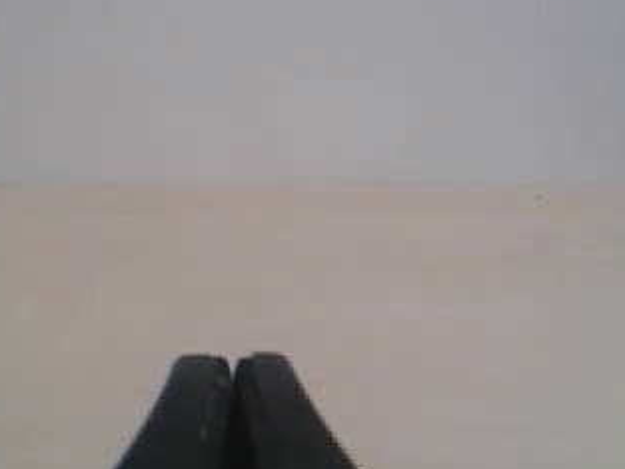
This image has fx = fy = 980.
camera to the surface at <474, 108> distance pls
69.1 centimeters
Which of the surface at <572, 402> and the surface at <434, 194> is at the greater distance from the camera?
the surface at <434, 194>
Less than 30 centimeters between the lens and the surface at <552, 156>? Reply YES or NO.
NO
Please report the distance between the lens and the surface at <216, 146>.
67.1 centimeters
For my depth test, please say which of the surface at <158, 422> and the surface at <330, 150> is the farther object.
the surface at <330, 150>
